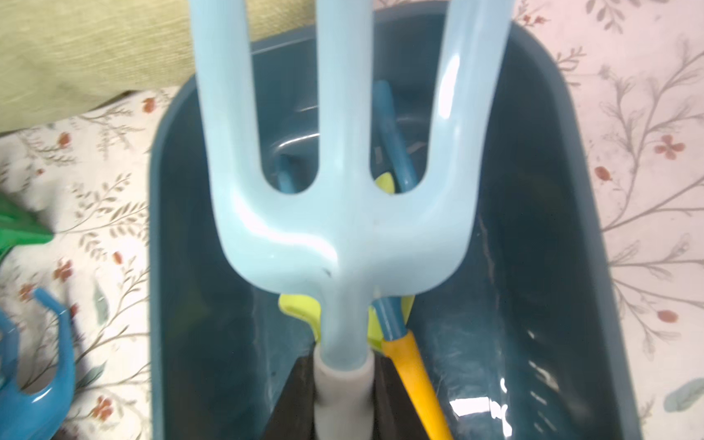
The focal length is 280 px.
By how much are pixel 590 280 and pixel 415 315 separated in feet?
0.280

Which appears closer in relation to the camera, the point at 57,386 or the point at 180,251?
the point at 180,251

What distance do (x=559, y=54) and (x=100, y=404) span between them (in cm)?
35.6

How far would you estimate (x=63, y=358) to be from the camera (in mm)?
180

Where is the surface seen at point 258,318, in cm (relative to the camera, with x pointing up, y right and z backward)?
(-5.5, -5.7, -16.6)

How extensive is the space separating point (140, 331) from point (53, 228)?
10.7 cm

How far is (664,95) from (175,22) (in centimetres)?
24.3

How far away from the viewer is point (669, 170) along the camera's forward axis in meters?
0.147

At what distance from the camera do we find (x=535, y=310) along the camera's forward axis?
0.121 meters

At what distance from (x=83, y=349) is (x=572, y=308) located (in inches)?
11.33

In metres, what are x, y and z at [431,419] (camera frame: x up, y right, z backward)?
(-0.085, 0.036, -0.129)

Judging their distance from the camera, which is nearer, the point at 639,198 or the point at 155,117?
the point at 639,198

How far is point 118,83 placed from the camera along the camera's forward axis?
0.141 m

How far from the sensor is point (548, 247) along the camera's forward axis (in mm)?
107

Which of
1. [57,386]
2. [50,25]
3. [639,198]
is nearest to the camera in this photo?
[50,25]

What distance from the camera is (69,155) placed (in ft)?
0.676

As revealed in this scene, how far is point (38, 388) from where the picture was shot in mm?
192

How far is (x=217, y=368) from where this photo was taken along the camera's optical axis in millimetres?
137

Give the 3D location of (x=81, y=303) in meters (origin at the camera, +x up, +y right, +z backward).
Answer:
(-0.056, -0.196, -0.193)

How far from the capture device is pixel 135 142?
19.8cm

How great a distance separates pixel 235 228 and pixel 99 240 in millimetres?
199

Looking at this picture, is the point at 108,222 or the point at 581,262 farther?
the point at 108,222

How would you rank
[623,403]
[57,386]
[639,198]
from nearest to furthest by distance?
[623,403] < [639,198] < [57,386]
